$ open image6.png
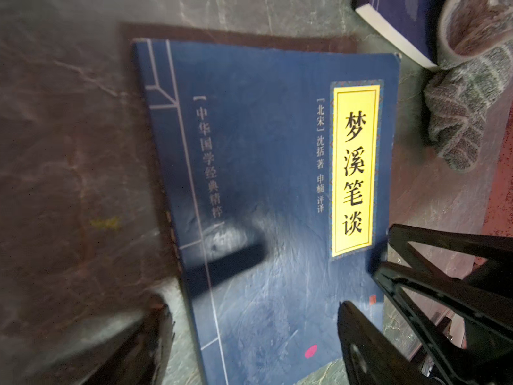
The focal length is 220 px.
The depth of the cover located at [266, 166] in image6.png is 9.9 cm.
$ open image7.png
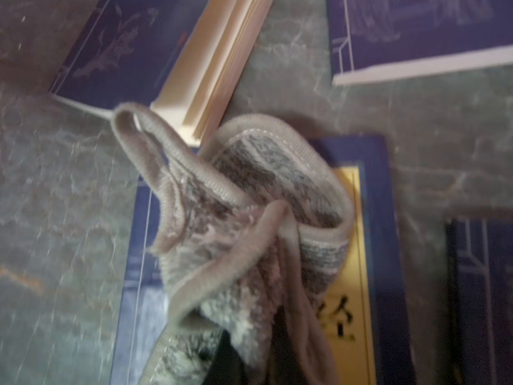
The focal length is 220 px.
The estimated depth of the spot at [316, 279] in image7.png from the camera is 9.0 cm.
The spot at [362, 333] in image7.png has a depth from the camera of 8.9 cm.
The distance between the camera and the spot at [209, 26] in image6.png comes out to 8.5 cm.
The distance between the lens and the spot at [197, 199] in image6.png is 8.5 cm.
